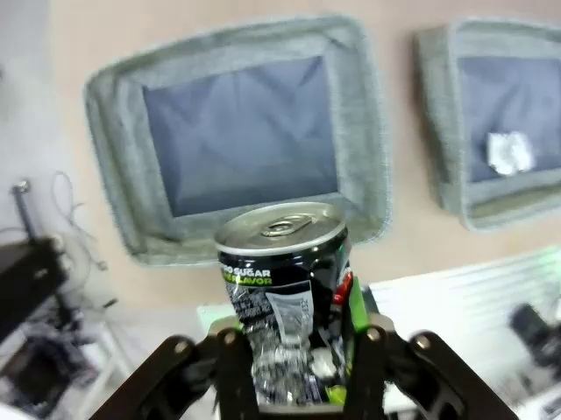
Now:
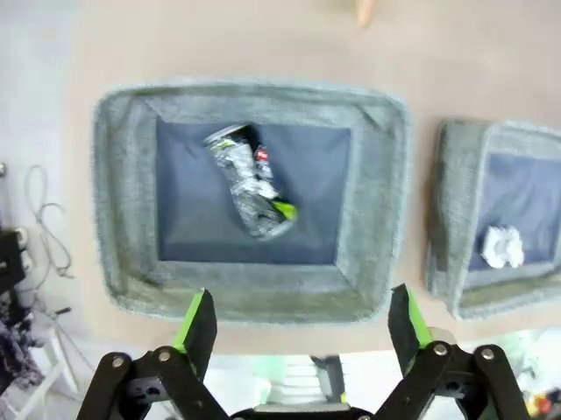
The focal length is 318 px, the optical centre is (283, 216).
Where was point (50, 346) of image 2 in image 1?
[102, 340]
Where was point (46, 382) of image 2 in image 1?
[102, 377]
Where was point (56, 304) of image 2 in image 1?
[102, 298]
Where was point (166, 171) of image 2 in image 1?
[162, 133]
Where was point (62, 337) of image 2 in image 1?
[113, 329]
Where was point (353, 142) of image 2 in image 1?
[327, 67]
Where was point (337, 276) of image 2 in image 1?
[344, 202]
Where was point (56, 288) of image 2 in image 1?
[99, 283]
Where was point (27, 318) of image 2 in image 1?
[77, 317]
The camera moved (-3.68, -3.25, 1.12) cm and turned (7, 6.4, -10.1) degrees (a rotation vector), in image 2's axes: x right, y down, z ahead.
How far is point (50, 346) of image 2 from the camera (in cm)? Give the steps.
In image 1: (102, 340)
Lens distortion: too large to triangulate
Estimated depth ≈ 139.8 cm
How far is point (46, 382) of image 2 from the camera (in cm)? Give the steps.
In image 1: (102, 377)
Lens distortion: too large to triangulate
Estimated depth ≈ 121.1 cm
